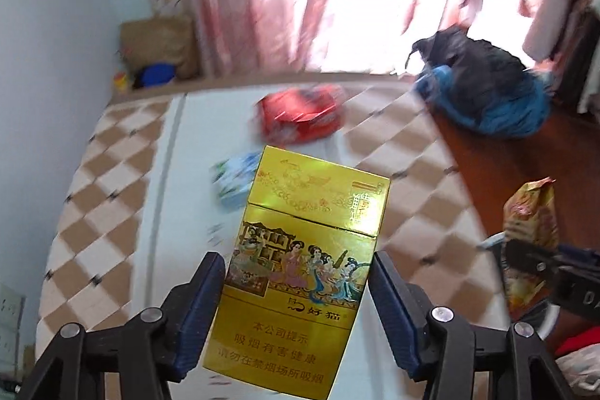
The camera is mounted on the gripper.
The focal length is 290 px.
Which is it in the photo: is the brown-and-white checked cloth at 431,234 up or down from the red wrapper at 297,114?
down
Direction in the image for moving the box at 305,244 to the red wrapper at 297,114? Answer up or down.
up
Taking the box at 305,244 as the fixed target, in which direction, right or left, must the brown-and-white checked cloth at 431,234 travel within the frame?
left
Left or right: which way does the brown-and-white checked cloth at 431,234 travel to reach the red wrapper at 297,114 in this shot?
left
Which is it for the box at 305,244 to reach the red wrapper at 297,114: farther from the camera, or closer to it?
farther
compared to the box at 305,244, is the brown-and-white checked cloth at 431,234 farther from or closer to the camera?
farther
